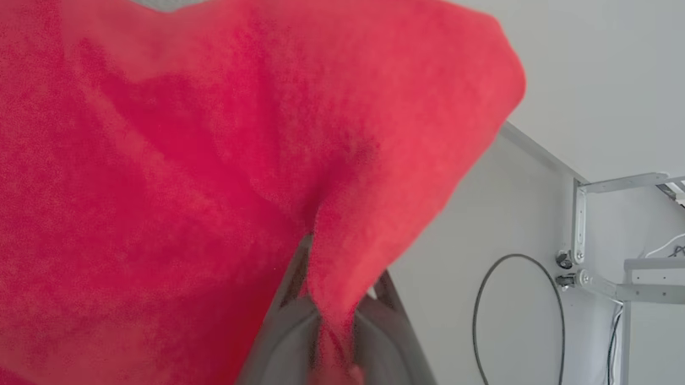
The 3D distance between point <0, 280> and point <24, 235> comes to 1.7 centimetres.
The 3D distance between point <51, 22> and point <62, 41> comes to 1.1 centimetres.
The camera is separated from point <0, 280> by 13.9 centimetres.
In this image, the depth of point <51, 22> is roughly 15.4 centimetres.
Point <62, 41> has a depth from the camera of 15.2 centimetres.
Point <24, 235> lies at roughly 14.2 centimetres from the camera.
